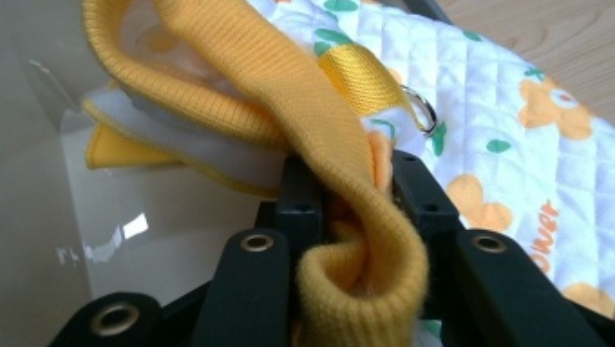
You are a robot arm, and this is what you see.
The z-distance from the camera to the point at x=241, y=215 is 21.2 cm.
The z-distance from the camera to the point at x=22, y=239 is 14.7 cm.
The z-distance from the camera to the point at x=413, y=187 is 8.8 cm.
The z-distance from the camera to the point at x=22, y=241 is 14.7 cm.
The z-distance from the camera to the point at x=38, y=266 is 15.4 cm.
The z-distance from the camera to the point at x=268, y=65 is 9.1 cm.
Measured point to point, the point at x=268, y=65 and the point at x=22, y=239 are 12.4 cm apart.
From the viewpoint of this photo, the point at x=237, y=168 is 11.6 cm away.
